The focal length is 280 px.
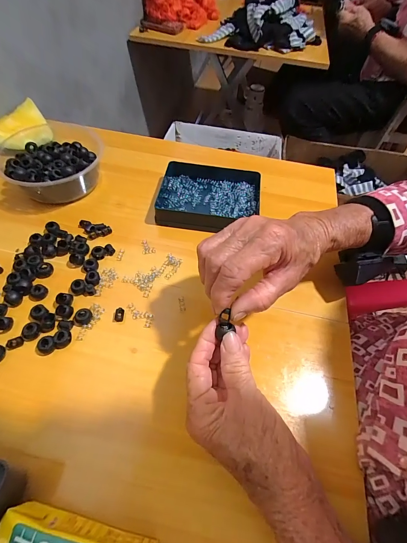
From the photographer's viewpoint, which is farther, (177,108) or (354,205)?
(177,108)

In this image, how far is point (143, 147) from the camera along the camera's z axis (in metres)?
0.498

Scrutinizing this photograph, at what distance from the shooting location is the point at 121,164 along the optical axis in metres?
0.471

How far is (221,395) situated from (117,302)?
0.160 metres

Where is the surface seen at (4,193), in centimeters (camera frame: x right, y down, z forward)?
(-29.9, -11.9, 41.9)

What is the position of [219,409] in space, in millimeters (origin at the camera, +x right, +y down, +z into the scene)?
(12, 103, 216)

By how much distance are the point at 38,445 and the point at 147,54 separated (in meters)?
1.274

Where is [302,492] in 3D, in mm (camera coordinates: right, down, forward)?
(64, 141, 187)

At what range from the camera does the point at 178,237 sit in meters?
0.394

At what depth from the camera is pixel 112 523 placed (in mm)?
234

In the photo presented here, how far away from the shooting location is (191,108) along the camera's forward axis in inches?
57.92

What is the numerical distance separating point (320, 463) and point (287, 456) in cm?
9.8

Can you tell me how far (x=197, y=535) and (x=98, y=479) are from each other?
9.2 cm

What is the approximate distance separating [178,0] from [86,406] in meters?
1.152

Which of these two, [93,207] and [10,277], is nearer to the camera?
[10,277]

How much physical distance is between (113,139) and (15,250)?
26.7 cm

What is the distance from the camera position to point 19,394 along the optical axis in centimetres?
28.1

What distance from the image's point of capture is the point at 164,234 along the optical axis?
395mm

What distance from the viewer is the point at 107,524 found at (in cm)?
23.3

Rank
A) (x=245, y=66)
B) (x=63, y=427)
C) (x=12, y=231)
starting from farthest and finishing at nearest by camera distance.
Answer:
(x=245, y=66) → (x=12, y=231) → (x=63, y=427)

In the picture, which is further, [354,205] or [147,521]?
[354,205]

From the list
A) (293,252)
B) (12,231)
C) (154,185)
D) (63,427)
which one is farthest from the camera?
(154,185)

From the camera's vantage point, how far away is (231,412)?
0.207 m
